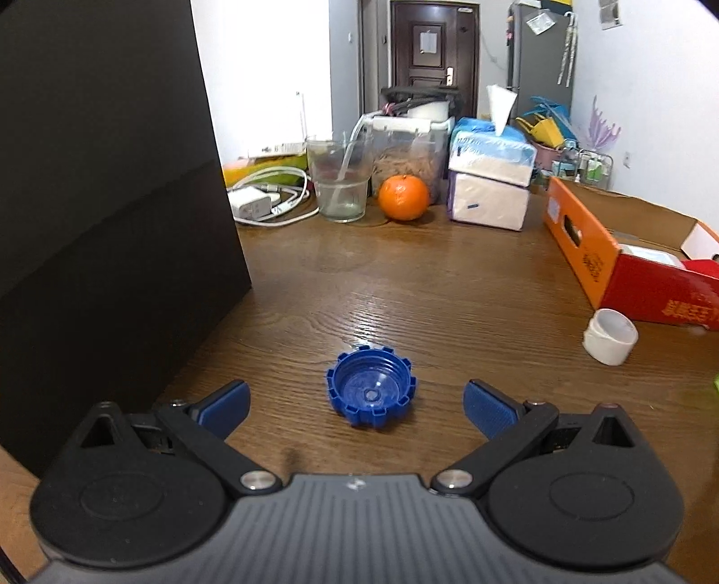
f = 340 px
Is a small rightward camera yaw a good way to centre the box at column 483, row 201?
yes

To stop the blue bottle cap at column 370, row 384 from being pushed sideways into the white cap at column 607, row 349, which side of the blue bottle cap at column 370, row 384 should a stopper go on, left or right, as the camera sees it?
right

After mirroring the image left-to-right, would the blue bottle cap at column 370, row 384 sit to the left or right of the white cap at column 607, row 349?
right

